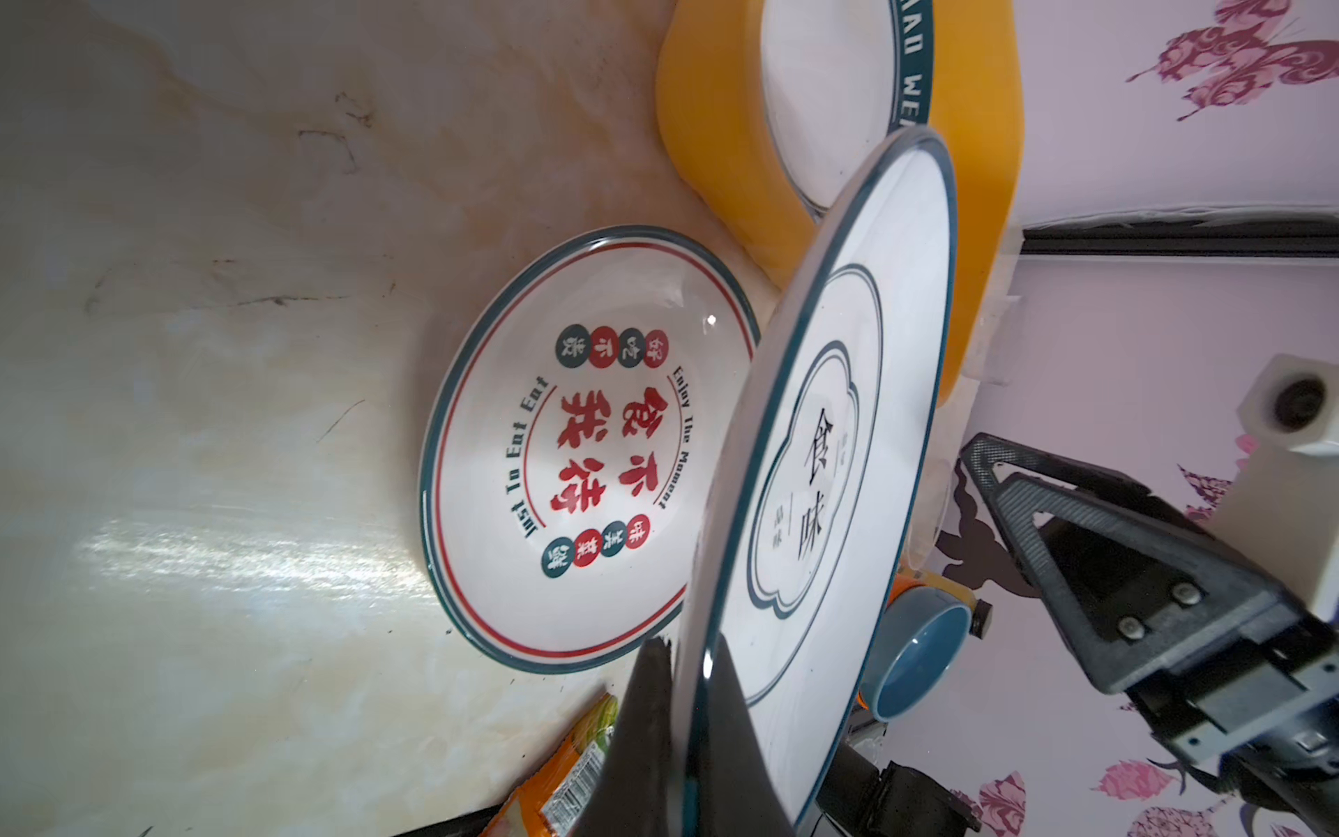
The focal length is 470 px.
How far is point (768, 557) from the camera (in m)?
0.142
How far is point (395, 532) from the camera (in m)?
0.176
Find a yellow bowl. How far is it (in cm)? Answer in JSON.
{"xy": [708, 77], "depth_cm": 17.5}
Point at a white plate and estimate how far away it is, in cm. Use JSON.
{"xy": [588, 399], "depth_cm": 21.7}
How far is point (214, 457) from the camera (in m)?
0.137
